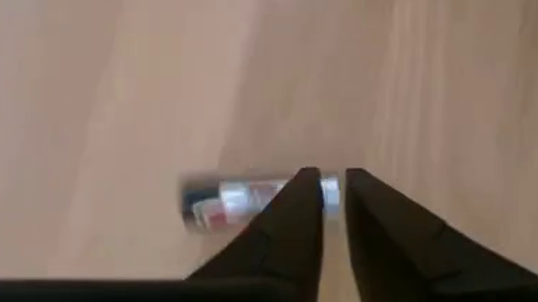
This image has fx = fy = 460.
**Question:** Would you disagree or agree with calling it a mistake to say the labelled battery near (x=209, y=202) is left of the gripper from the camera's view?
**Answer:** disagree

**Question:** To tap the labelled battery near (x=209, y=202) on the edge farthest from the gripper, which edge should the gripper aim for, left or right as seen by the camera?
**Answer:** left

